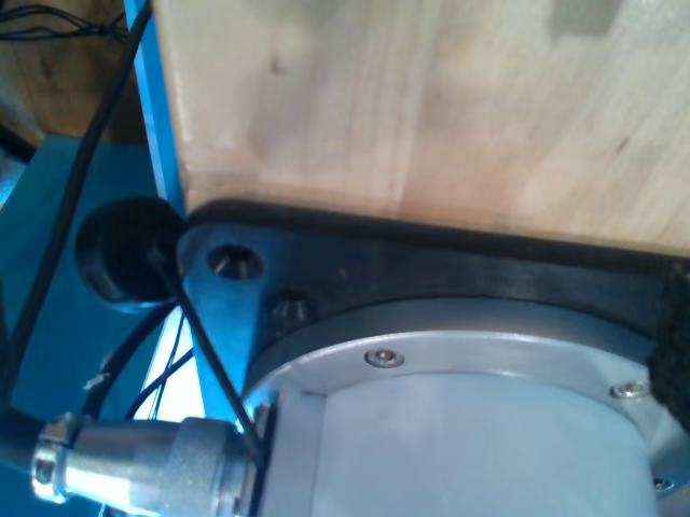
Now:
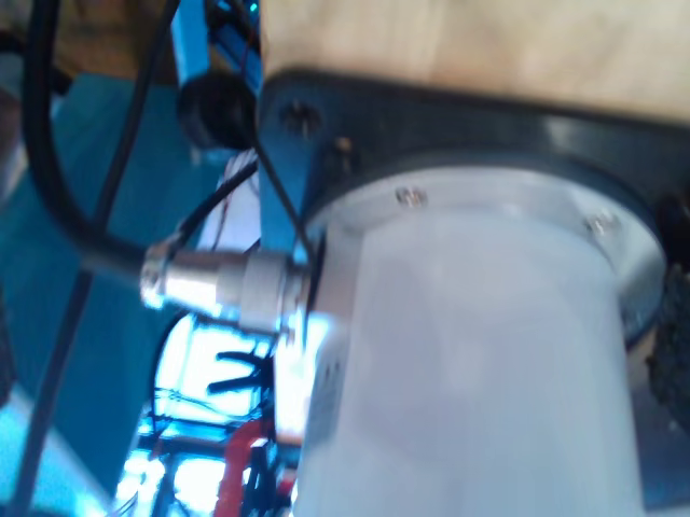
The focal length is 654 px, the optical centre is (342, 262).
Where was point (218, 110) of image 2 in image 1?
[129, 251]
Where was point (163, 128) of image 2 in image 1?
[133, 190]
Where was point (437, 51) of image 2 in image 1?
[408, 184]
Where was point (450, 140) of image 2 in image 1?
[430, 285]
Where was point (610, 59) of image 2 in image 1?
[638, 194]
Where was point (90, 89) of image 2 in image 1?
[57, 151]
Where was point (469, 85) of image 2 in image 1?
[452, 222]
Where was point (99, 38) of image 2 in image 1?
[67, 100]
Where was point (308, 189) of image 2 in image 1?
[254, 336]
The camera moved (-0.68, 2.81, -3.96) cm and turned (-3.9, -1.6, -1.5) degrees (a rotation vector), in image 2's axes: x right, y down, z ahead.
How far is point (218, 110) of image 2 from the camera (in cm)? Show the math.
Same point in image 1: (129, 251)
Lens distortion: small
Corrected for the turn = (129, 251) rotated by (3.9, 1.6, 1.5) degrees = (149, 201)
Parallax in y = 201 − 110 = 91 px
Pixels from centre = 201 − 262 = -61 px
Depth = (focal length × move down − pixels from centre × move ahead) / parallax = (654 × 2.81 − (-61) × (-3.96)) / 91 = (1837.74 − 241.56) / 91 = 1596.18 / 91 = 17.5 cm
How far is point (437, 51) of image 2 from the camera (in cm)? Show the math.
Same point in image 1: (408, 184)
Lens distortion: small
Corrected for the turn = (408, 184) rotated by (3.9, 1.6, 1.5) degrees = (430, 140)
Parallax in y = 140 − 51 = 89 px
Pixels from centre = 140 − 262 = -122 px
Depth = (focal length × move down − pixels from centre × move ahead) / parallax = (654 × 2.81 − (-122) × (-3.96)) / 89 = (1837.74 − 483.12) / 89 = 1354.62 / 89 = 15.2 cm
